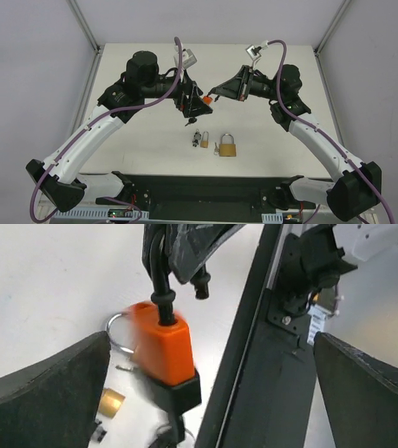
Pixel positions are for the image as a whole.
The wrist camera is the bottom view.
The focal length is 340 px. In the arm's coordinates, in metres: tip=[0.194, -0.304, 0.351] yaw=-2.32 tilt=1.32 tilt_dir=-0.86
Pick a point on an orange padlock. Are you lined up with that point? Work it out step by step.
Orange padlock: at (162, 347)
Where the gripper would land, going straight down: (110, 410)
Offset right in the image ~ -0.020 m (as if seen from straight overhead; perspective puts the point's pixel right of the landing spot)
Offset up in the image ~ -0.004 m
Image right, in the arm's axes = (cos(yaw), sin(yaw)) = (cos(-2.32), sin(-2.32)) = (-0.681, -0.732)
Image up, in the arm's axes = (-sin(yaw), cos(yaw)) = (0.732, -0.681)
Move = offset right * image right + offset up * image up = -0.020 * (-0.681, -0.732) + (-0.004) * (0.732, -0.681) = (0.011, 0.017) m
Target = tip + move = (0.194, -0.304) + (0.011, 0.017) = (0.205, -0.287) m
Length of the move = sqrt(0.011**2 + 0.017**2) = 0.02025 m
Lined up (within 0.02 m)? 0.02025 >= 0.02, so no
